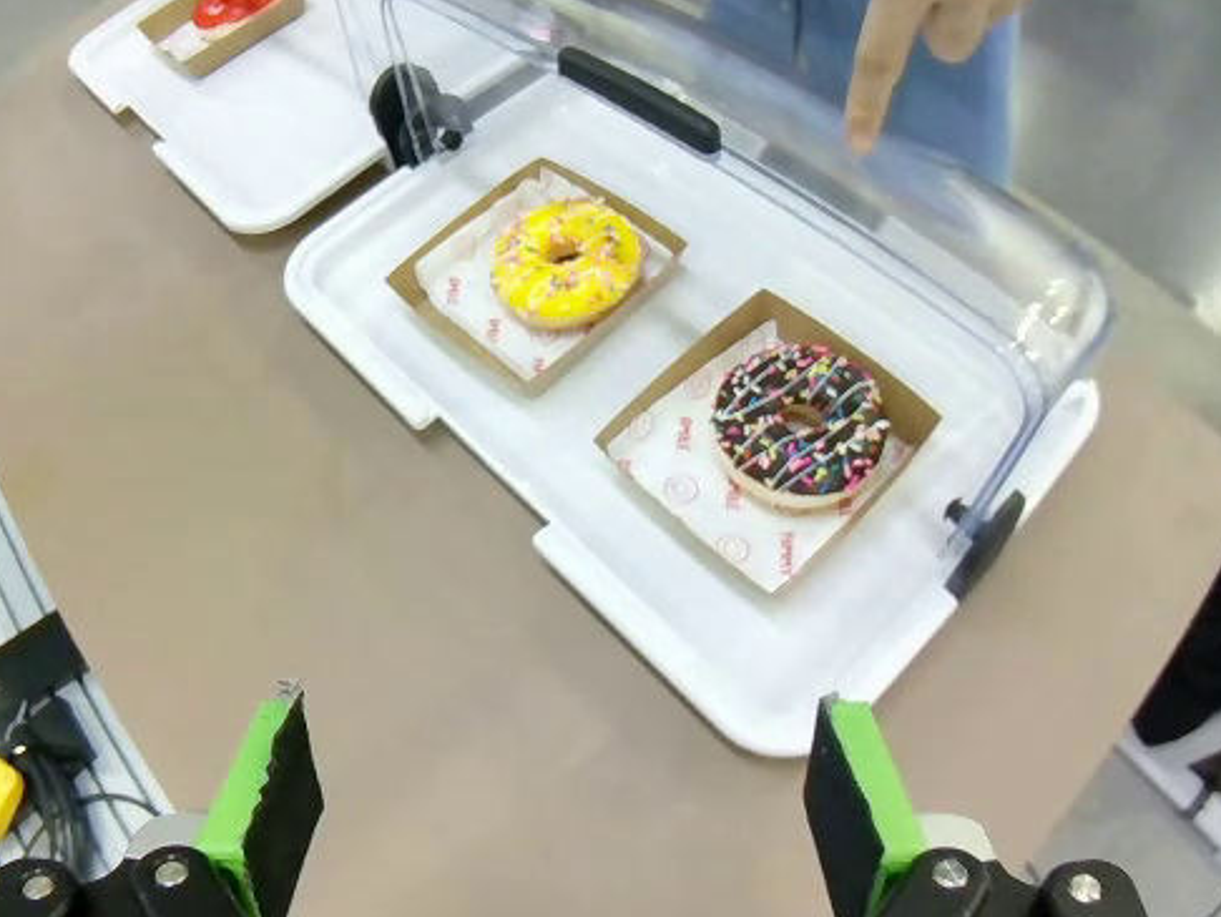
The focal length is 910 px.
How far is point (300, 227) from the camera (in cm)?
64.5
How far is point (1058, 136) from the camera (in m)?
1.740
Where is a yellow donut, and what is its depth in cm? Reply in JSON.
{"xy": [569, 262], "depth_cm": 53.9}
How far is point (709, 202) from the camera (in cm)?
58.4
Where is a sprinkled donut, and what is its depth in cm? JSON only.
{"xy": [797, 418], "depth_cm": 46.9}
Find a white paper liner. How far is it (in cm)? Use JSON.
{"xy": [669, 448], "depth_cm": 49.9}
